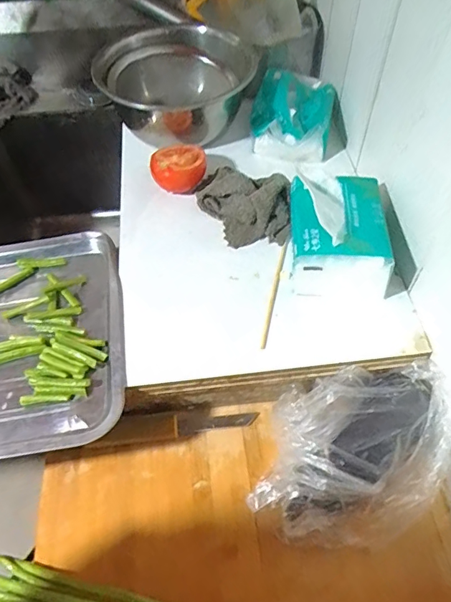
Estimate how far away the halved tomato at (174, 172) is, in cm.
57.1
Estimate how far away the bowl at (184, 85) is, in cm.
62.1
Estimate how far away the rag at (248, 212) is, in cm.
54.1
